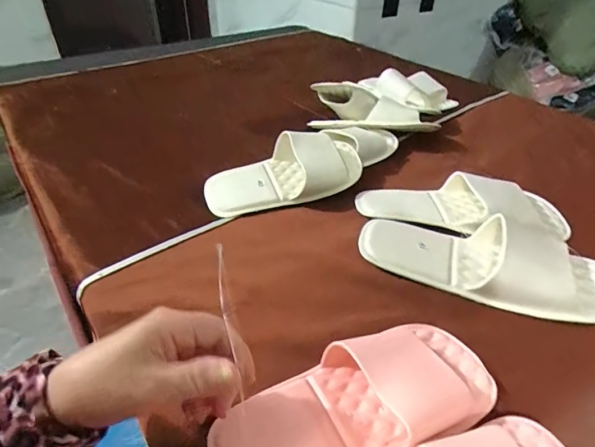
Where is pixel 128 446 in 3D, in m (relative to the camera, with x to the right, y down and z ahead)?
(-0.373, 0.490, 0.867)

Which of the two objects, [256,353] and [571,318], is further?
[571,318]

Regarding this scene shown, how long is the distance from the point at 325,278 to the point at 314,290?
21 millimetres

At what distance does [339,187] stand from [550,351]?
317 millimetres

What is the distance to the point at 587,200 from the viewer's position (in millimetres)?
579

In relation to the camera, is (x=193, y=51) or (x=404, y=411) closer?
(x=404, y=411)

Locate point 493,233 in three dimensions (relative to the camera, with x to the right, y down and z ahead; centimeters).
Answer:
(23.0, 1.2, 46.4)

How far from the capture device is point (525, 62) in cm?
214.9

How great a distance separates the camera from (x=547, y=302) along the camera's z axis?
405mm

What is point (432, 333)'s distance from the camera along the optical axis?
1.214 ft

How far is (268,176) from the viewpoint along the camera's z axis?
56.2cm

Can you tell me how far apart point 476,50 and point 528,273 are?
2225 millimetres

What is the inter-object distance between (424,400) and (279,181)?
354mm

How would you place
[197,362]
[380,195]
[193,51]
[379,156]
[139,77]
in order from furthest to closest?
[193,51] > [139,77] > [379,156] > [380,195] > [197,362]

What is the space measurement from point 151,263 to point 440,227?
0.357 m

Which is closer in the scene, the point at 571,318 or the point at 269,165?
the point at 571,318

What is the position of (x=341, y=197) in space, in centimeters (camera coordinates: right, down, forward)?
(6.3, -3.7, 56.5)

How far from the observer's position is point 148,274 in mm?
448

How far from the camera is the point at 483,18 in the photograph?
6.873 feet

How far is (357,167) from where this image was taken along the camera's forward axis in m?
0.579

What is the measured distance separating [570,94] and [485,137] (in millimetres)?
1824

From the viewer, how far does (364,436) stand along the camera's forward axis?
29.6 cm

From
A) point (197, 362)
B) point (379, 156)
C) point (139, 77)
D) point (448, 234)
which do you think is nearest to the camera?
point (197, 362)
